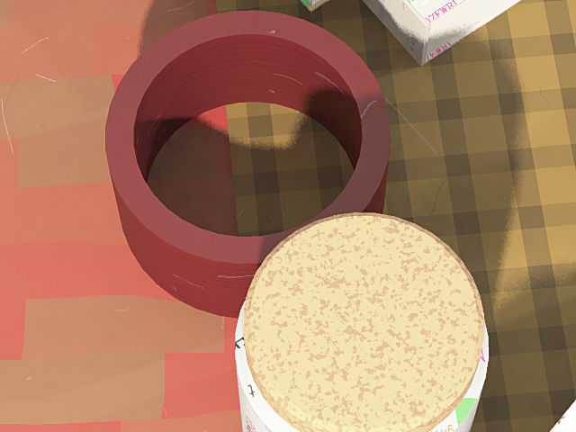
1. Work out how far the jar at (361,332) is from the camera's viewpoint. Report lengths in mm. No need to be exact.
About 483 millimetres.
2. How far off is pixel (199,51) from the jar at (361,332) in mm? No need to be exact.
150 millimetres or so.
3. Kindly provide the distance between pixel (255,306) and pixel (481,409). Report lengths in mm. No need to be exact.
About 128 millimetres.
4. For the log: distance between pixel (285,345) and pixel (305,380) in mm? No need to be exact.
Around 12 millimetres.
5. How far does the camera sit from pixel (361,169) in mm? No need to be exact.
Maybe 568 millimetres.
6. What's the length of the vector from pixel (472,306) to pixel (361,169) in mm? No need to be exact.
Roughly 95 millimetres in a straight line.
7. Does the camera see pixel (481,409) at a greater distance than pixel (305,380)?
Yes
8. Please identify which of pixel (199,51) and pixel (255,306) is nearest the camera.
The nearer one is pixel (255,306).
